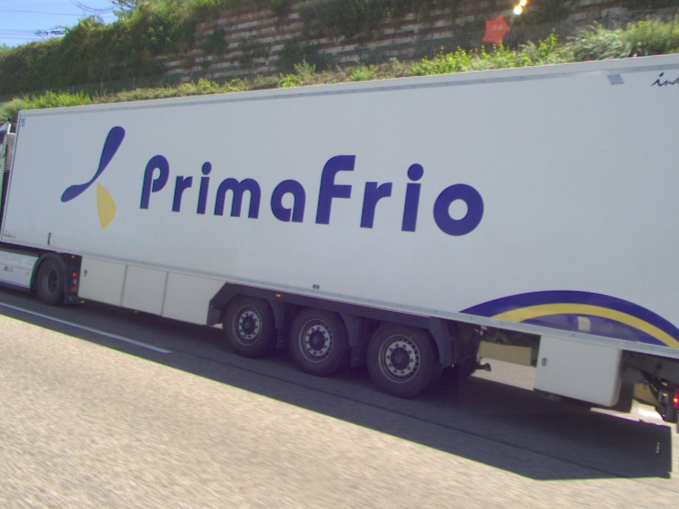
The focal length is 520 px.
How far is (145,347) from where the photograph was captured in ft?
25.7

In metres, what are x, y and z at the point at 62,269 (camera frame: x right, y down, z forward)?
(-5.62, 0.29, 10.86)

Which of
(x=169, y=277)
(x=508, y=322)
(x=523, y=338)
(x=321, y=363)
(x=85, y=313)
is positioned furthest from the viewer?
(x=85, y=313)

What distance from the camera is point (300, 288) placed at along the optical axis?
24.5 feet

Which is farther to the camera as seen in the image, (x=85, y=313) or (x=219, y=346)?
(x=85, y=313)

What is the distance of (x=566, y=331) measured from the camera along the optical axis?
215 inches

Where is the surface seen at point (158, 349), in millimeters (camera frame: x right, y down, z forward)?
(-2650, 1344, 7738)

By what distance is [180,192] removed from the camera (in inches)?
356

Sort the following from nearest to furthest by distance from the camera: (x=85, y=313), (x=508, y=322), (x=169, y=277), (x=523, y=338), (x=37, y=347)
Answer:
(x=508, y=322)
(x=523, y=338)
(x=37, y=347)
(x=169, y=277)
(x=85, y=313)

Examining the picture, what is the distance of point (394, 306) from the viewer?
6.61 meters

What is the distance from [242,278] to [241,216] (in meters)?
0.94

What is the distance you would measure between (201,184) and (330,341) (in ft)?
11.6

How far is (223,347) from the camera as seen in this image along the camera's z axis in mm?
8722

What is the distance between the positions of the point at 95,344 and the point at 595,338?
21.4ft

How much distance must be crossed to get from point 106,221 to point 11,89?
154 feet

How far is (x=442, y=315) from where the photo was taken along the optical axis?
628 centimetres

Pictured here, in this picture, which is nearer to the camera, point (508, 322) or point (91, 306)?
point (508, 322)

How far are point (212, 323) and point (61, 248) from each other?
15.1 ft

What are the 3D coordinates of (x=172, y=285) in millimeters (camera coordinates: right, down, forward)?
(-2838, 516, 9013)

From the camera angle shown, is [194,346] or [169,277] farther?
[169,277]

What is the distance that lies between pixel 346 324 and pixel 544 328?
2949 mm

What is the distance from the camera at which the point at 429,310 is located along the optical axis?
6341 millimetres

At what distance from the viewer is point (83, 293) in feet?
35.4
